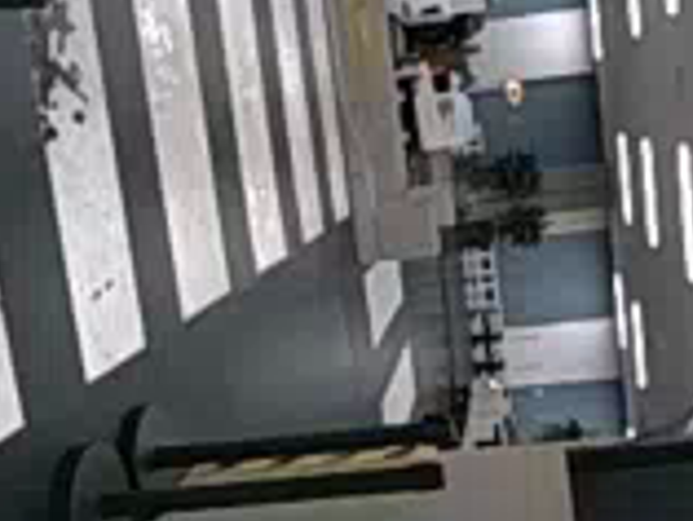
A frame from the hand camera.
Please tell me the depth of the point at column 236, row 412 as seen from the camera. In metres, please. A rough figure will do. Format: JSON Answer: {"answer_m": 3.8}
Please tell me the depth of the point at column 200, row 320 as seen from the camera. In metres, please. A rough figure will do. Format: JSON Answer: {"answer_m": 3.5}
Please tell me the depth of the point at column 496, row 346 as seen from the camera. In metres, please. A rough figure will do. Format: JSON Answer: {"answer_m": 16.4}
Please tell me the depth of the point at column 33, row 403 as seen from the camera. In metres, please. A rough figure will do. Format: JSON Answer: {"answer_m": 2.3}
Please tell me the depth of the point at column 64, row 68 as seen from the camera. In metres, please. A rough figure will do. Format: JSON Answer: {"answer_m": 2.6}
